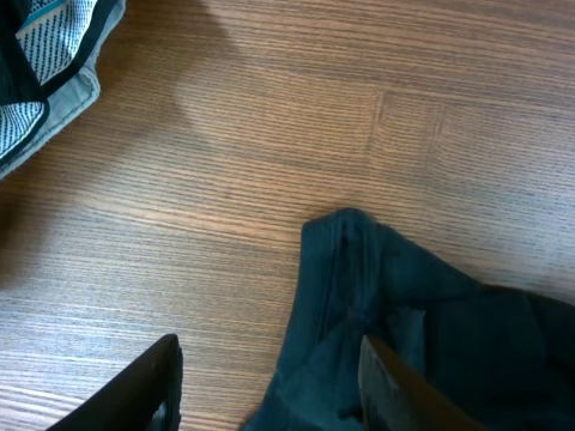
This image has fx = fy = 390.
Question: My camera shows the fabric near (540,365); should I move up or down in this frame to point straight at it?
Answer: down

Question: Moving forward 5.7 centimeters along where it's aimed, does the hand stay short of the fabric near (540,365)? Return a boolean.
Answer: true

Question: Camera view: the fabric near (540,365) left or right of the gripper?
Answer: right

